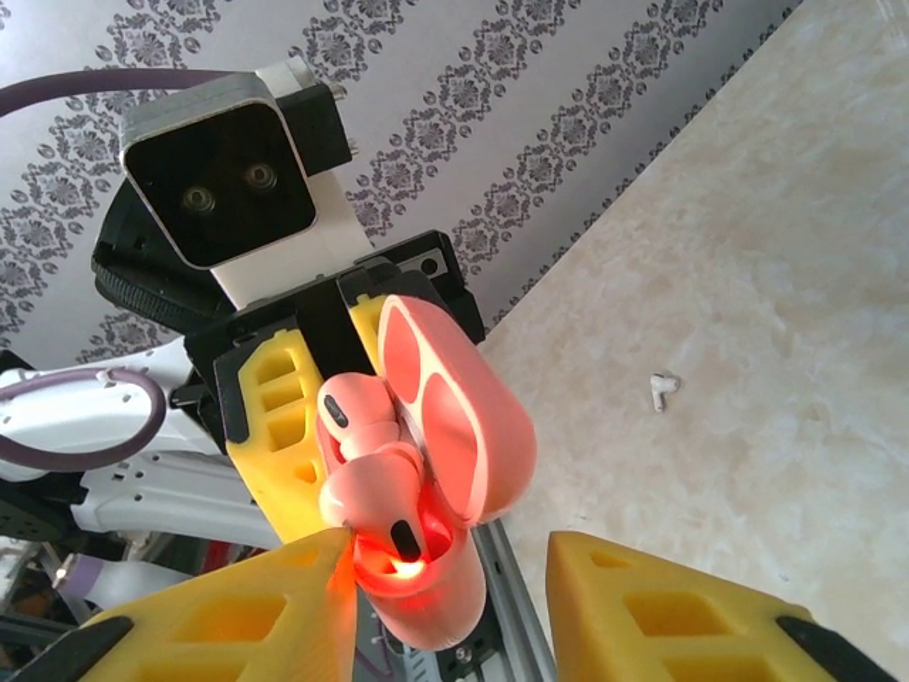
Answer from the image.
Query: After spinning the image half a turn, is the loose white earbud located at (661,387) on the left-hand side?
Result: yes
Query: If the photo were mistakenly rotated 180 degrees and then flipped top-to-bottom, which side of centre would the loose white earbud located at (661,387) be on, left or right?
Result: left
